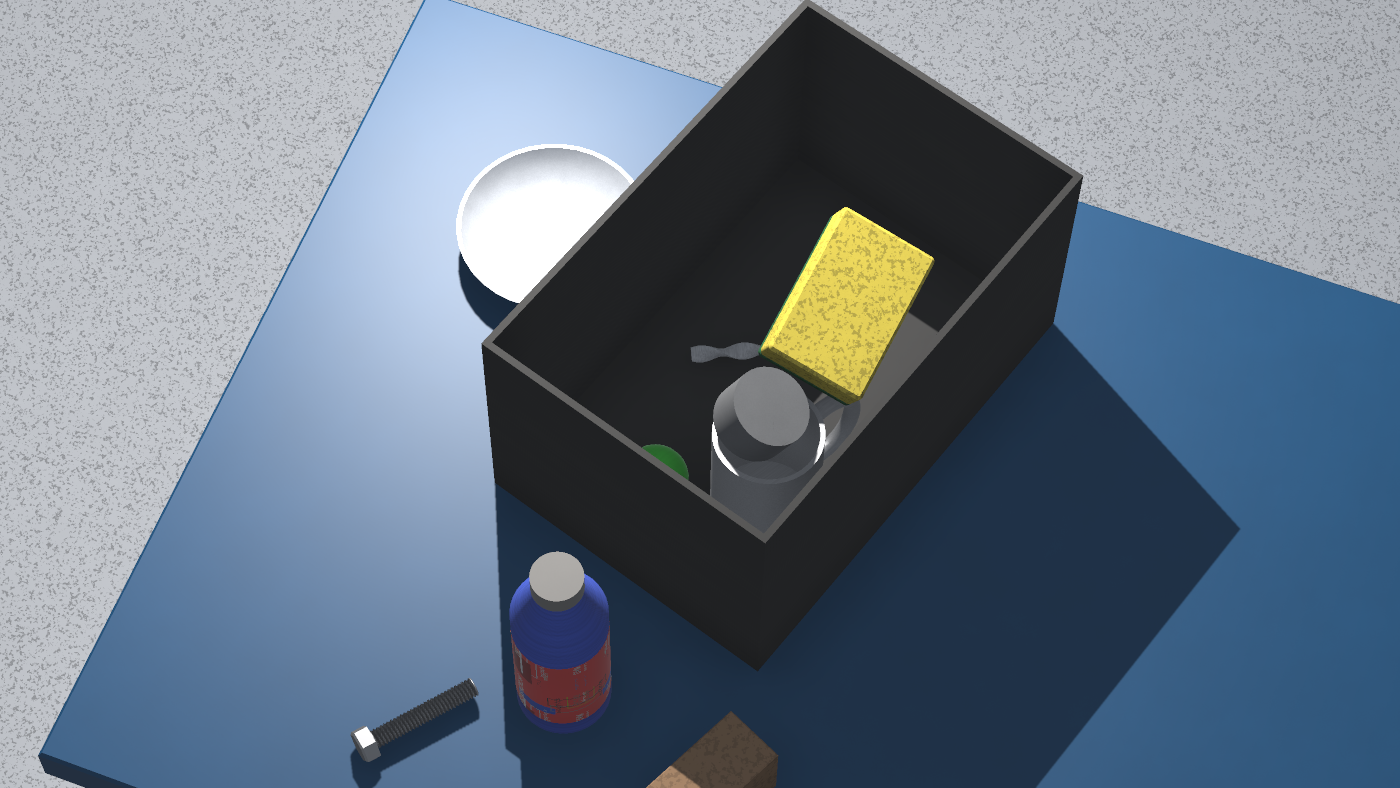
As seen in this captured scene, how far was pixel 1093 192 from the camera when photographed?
123.51 inches

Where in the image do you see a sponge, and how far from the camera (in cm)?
[846,306], 193.9 cm

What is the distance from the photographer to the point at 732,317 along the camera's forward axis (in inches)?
82.07

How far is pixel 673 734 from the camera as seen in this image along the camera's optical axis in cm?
195.4

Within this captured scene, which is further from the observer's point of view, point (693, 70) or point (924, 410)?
point (693, 70)

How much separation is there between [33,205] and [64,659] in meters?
0.464

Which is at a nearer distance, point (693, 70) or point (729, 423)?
point (729, 423)

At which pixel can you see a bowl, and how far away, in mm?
(533, 212), 2119 mm

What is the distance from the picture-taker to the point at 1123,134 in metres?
3.168

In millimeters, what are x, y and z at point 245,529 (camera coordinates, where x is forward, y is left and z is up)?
(2015, 271, -81)

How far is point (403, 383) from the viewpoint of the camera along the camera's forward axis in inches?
81.24

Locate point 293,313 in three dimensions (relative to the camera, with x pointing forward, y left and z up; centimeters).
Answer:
(208.6, 25.1, 5.0)

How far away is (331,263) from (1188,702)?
593 millimetres

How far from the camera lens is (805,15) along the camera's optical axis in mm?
2000

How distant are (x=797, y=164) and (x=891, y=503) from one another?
253 millimetres

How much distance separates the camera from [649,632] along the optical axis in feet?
6.512

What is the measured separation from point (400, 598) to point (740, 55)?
1.309 m

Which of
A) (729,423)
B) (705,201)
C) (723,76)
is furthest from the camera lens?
(723,76)

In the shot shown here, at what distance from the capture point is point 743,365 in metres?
2.068
